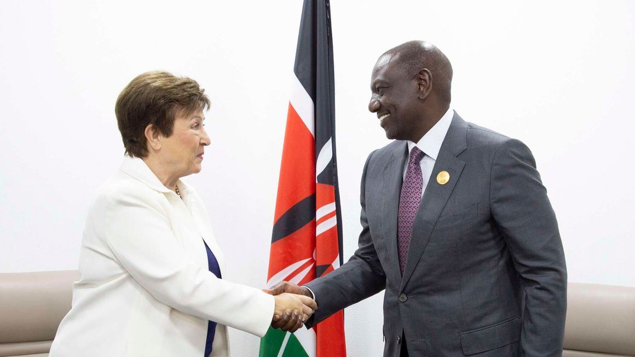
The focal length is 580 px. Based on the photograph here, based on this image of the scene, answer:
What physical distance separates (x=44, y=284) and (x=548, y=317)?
1.98m

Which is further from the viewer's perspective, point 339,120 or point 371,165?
point 339,120

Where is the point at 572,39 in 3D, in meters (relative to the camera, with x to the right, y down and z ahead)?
(1.39, -0.76, 3.14)

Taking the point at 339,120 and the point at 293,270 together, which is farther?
the point at 339,120

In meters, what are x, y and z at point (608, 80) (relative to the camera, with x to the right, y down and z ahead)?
(1.56, -0.53, 3.09)

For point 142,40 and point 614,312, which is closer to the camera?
point 614,312

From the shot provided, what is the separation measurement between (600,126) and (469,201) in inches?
69.8

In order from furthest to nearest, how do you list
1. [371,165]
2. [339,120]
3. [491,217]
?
[339,120], [371,165], [491,217]

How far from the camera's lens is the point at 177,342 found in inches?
71.6

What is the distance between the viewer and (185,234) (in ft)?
6.35

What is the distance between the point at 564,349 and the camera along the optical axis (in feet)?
8.34

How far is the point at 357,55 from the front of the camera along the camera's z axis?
3.48 meters

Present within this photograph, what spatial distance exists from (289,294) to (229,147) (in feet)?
4.73

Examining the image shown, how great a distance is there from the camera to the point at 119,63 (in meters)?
3.15

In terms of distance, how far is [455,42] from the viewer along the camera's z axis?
334cm

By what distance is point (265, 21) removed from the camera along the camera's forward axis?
11.3 ft

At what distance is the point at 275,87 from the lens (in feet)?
11.4

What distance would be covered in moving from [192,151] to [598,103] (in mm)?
2255

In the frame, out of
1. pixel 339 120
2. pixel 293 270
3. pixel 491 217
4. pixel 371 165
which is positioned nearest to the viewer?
pixel 491 217

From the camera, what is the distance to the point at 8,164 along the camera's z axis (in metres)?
2.94

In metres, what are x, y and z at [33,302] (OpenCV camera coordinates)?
(-1.17, 0.51, 2.38)

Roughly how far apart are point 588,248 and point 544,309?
1678 mm

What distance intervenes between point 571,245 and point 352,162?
130 cm
